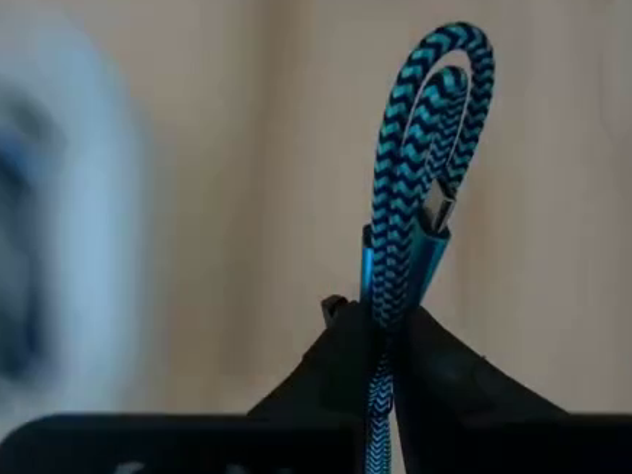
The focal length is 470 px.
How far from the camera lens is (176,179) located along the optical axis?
1.027 feet

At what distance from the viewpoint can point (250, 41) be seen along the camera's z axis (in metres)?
0.33

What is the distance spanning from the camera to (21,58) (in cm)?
33.6

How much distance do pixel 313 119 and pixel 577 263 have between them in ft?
0.63

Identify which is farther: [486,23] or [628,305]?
[486,23]

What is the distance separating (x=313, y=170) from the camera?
308 millimetres

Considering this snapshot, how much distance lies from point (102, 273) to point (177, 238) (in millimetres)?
51

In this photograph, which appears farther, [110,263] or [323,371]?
[110,263]

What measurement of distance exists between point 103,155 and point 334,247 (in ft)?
0.53

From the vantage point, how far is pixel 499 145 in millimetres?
303

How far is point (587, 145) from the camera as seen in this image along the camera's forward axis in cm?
29.9

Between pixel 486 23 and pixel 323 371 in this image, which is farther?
pixel 486 23

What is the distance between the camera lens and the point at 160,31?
0.34 metres

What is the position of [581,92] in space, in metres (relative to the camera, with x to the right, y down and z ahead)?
(0.179, -0.098, 0.306)

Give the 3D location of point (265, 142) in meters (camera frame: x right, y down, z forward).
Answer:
(-0.032, -0.062, 0.314)

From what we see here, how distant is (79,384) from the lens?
28.8cm

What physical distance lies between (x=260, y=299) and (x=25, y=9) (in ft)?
0.88

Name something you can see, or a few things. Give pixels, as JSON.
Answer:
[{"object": "teal cable", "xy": [419, 170]}]
